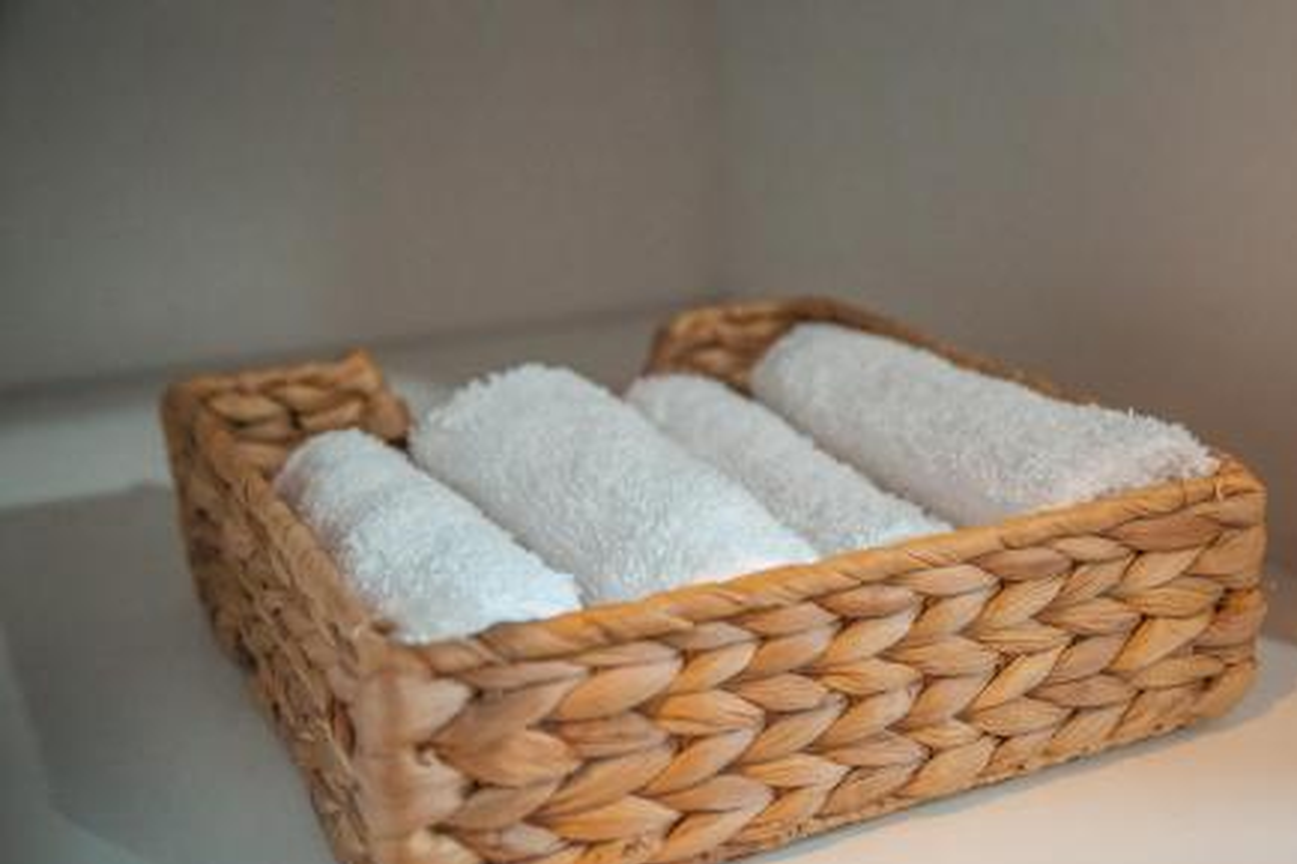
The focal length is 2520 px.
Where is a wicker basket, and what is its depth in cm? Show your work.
Pixel: (691, 668)
Opposite edges: (261, 677), (1247, 650)
Span in the image = sqrt((1247 - 261)^2 + (677 - 650)^2) = 986 px
Actual span ≈ 29.1 cm
Distance from the camera = focal length * actual span / span in the image = 2520 * 29.1 / 986 = 74.4 cm
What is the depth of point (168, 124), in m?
1.17
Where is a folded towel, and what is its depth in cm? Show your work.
Pixel: (963, 426)
Opposite edges: (754, 378), (1202, 473)
Span in the image = sqrt((1202 - 754)^2 + (473 - 378)^2) = 458 px
Actual span ≈ 16.0 cm
Distance from the camera = focal length * actual span / span in the image = 2520 * 16.0 / 458 = 88.0 cm
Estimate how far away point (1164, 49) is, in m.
0.97
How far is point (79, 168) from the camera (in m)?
1.16
